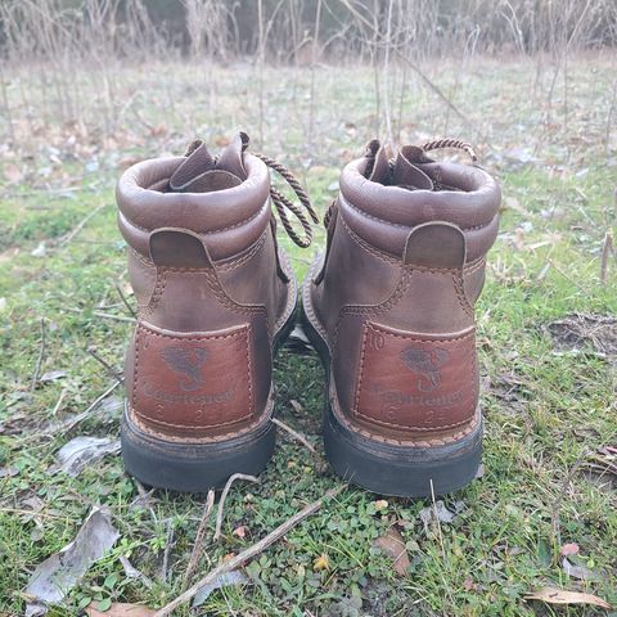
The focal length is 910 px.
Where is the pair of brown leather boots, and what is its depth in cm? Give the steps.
Position in the image: (346, 316)
Edge pixels: (138, 321), (472, 314)
Size in the image = √((472 − 138)² + (321 − 314)²) = 334 px
True size ≈ 18.9 cm
Distance = focal length × true size / size in the image = 910 × 18.9 / 334 = 51.5 cm
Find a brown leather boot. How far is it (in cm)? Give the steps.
Position in the image: (205, 314)
Edge pixels: (194, 489), (205, 147)
Size in the image = √((205 − 194)² + (489 − 147)²) = 342 px
True size ≈ 19.2 cm
Distance = focal length × true size / size in the image = 910 × 19.2 / 342 = 51.1 cm
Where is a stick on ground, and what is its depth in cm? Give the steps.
Position in the image: (248, 552)
Edge pixels: (154, 616), (345, 485)
Size in the image = √((345 − 154)² + (616 − 485)²) = 232 px
True size ≈ 12.6 cm
Distance = focal length × true size / size in the image = 910 × 12.6 / 232 = 49.4 cm
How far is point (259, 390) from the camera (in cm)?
53.2
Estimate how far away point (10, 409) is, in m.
0.63
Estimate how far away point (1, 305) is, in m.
0.79
